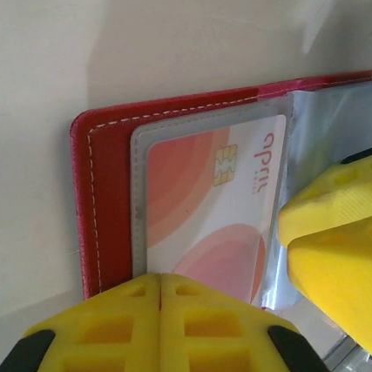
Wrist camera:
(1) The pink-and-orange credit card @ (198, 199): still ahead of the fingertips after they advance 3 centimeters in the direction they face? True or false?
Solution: false
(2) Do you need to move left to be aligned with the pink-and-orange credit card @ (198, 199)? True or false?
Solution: false
